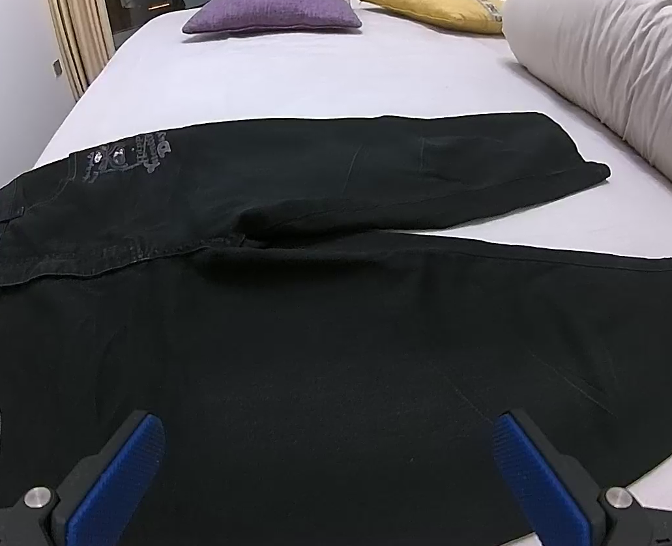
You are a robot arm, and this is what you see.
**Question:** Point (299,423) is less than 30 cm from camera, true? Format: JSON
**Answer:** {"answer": true}

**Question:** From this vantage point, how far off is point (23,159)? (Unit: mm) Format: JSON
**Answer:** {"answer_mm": 1268}

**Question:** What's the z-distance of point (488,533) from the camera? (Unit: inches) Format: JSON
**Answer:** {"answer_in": 6.1}

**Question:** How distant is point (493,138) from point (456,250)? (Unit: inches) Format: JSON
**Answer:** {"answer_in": 8.1}

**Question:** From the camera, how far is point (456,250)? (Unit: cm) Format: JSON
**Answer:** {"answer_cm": 27.2}

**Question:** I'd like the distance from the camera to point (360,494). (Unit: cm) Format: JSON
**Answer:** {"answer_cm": 16.7}

